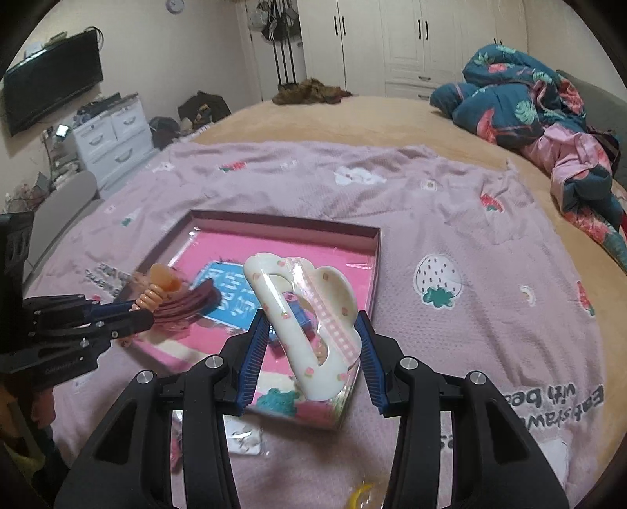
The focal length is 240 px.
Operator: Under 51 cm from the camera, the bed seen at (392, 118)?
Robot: no
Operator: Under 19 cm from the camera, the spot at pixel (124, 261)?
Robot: no
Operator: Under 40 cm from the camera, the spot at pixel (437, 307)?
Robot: yes
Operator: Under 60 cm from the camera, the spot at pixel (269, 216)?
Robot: yes
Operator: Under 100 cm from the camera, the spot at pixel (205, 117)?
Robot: no
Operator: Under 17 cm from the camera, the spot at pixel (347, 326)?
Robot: yes
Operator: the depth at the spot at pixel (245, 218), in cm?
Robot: It's roughly 34.0 cm from the lens.
